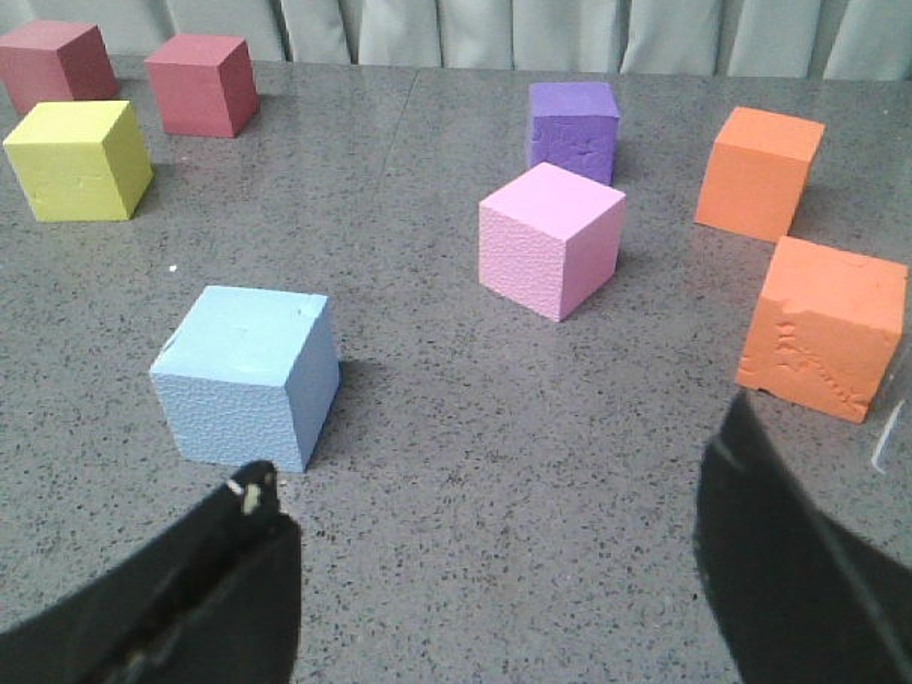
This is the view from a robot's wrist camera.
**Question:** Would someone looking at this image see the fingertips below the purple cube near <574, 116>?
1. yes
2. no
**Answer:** 1. yes

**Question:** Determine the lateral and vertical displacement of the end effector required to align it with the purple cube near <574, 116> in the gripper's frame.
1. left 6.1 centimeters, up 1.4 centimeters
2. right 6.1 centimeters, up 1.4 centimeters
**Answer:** 2. right 6.1 centimeters, up 1.4 centimeters

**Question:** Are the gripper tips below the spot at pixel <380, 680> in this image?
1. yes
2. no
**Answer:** 2. no

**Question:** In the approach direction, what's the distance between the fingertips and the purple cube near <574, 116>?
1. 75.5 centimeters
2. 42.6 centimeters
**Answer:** 2. 42.6 centimeters

